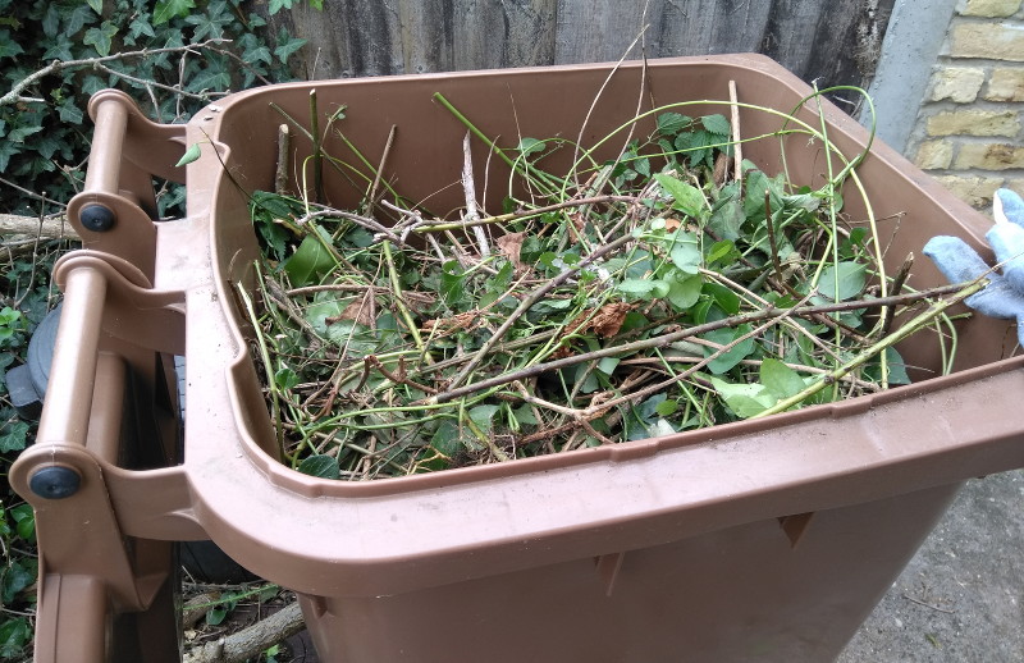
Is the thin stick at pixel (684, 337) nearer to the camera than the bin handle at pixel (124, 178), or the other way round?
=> the thin stick
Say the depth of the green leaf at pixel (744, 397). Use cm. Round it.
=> 84 centimeters
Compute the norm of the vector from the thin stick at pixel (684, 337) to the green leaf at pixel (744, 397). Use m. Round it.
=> 0.09 meters
